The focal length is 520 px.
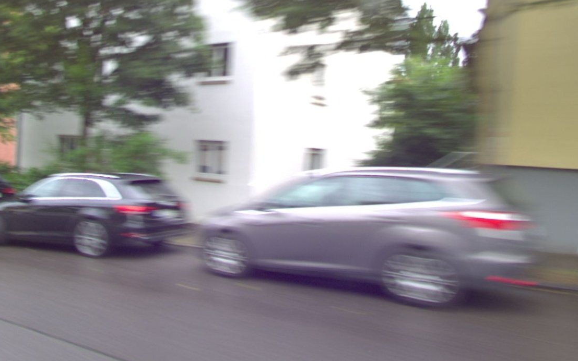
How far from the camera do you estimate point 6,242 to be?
9939 millimetres

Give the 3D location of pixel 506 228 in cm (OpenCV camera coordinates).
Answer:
(215, 46, 539)

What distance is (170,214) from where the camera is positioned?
8.89 metres

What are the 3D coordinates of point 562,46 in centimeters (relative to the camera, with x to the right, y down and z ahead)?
(511, -247, 1015)

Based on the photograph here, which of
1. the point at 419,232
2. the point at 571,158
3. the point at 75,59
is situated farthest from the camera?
the point at 75,59

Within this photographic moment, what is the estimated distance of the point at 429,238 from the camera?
18.2 feet

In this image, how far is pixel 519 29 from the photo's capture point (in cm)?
1054

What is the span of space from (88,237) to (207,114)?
7.33 meters

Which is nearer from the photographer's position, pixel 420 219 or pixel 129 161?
pixel 420 219

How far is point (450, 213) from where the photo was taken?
218 inches

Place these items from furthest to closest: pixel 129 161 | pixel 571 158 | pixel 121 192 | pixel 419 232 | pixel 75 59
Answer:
pixel 75 59 → pixel 129 161 → pixel 571 158 → pixel 121 192 → pixel 419 232

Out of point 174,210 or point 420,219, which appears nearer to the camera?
point 420,219

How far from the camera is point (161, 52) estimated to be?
11380 millimetres

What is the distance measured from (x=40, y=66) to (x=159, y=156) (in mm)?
4322

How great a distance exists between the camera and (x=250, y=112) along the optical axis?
1464 cm

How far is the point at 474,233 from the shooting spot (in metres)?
5.38

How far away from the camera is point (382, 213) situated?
592cm

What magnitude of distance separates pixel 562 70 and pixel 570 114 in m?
0.82

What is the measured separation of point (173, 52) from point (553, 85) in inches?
305

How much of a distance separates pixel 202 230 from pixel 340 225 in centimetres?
221

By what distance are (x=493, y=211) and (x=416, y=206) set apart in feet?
2.50

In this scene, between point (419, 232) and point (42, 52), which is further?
point (42, 52)

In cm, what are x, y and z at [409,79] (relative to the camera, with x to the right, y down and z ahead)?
(333, -279, 1483)
